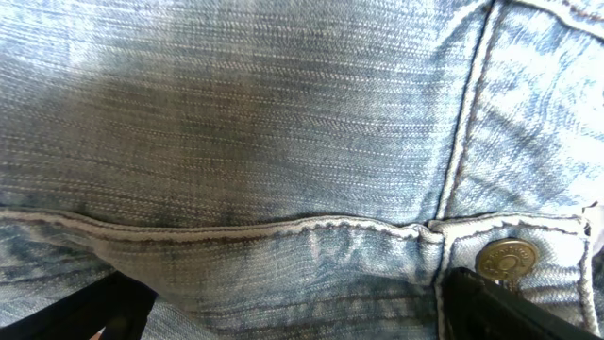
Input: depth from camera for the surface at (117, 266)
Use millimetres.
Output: 84 millimetres
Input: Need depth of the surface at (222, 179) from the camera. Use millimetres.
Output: 82 millimetres
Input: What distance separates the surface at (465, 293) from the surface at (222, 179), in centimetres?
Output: 7.3 centimetres
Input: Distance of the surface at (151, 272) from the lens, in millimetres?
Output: 84 millimetres
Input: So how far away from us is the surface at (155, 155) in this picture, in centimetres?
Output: 8.3 centimetres
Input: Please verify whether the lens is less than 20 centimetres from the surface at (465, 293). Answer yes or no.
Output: yes
